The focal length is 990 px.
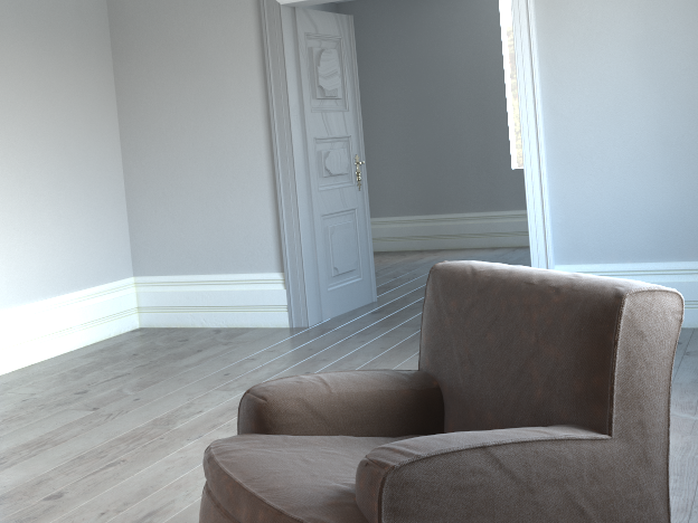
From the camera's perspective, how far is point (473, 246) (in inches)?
397

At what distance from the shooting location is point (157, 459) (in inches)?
151

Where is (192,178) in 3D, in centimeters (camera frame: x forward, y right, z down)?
(662, -105, -56)

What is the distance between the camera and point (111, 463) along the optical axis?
3836 millimetres

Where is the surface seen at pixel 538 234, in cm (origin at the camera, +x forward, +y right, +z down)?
(574, 108, -16)

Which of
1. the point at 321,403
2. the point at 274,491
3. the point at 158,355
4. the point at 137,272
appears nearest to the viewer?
the point at 274,491

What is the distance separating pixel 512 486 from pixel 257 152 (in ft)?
15.3

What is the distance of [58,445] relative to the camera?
4.14 meters

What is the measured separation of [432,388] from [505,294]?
38cm

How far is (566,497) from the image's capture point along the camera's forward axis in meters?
2.04

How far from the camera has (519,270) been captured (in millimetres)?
2457

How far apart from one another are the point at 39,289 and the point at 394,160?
5052mm

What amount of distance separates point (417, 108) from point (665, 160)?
492cm

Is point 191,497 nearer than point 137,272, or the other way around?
point 191,497

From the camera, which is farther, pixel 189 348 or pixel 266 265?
pixel 266 265

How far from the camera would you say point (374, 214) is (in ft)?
34.5

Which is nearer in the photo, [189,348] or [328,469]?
[328,469]

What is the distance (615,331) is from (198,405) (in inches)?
113

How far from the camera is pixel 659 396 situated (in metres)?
2.13

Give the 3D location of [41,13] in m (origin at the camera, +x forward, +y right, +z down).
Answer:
(6.09, -1.94, -1.56)

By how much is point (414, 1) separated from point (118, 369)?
5.83m

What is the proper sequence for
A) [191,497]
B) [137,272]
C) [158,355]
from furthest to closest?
[137,272], [158,355], [191,497]

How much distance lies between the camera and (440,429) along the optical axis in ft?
8.68
